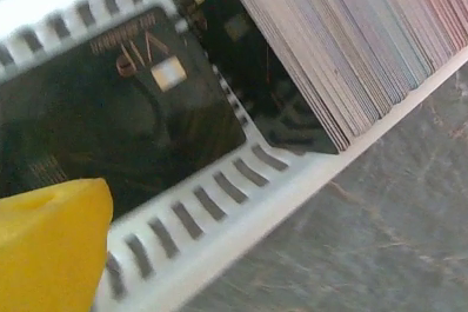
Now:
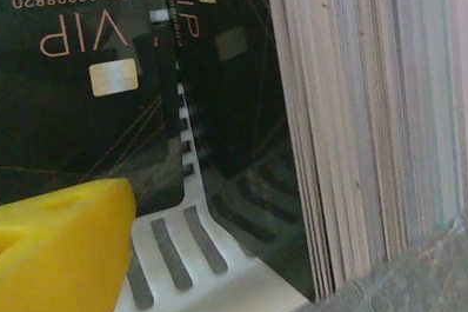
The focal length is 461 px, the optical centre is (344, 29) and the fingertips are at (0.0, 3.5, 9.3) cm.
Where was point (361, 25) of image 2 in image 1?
out of view
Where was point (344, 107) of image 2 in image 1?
[304, 26]
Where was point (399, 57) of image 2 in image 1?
out of view
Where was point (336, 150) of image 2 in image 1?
[310, 53]
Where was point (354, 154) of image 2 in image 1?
[324, 52]
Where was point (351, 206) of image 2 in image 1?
[336, 84]
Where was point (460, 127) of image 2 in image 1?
[400, 14]
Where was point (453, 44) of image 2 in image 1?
out of view
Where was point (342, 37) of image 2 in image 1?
out of view
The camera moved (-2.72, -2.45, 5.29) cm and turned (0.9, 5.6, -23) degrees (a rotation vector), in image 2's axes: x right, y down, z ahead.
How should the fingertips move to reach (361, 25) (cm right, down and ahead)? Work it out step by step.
In image 1: out of view, so can't triangulate
Depth ≈ 10.2 cm
Right of the camera = (x − centre x) × depth / focal length = (361 − 344) × 10.2 / 461 = 0.4 cm
Down from the camera = (y − centre y) × depth / focal length = (25 − 29) × 10.2 / 461 = -0.1 cm
From the fingertips = (right, down, depth) − fingertips = (0.4, -0.1, 10.2) − (0.0, 3.5, 9.3) = (0.4, -3.6, 0.9) cm
If I closed now, would that point be between the fingertips? no
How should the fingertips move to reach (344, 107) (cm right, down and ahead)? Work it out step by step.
In image 1: (304, 26)
Lens distortion: small
Without the rotation = (304, 26) rotated by (-0.9, -5.6, 23) degrees = (262, 8)
Disparity in y = 8 − 107 = -99 px
Pixels from centre = 8 − 29 = -21 px
Depth = (focal length × move down − pixels from centre × move ahead) / disparity = (461 × (-2.45) − (-21) × 5.29) / (-99) = (-1129.45 − (-111.09)) / (-99) = -1018.36 / (-99) = 10.3 cm
Right of the camera = (x − centre x) × depth / focal length = (344 − 344) × 10.3 / 461 = 0.0 cm
Down from the camera = (y − centre y) × depth / focal length = (107 − 29) × 10.3 / 461 = 1.7 cm
From the fingertips = (right, down, depth) − fingertips = (0.0, 1.7, 10.3) − (0.0, 3.5, 9.3) = (0.0, -1.8, 1.0) cm
If I closed now, would that point be between the fingertips? no
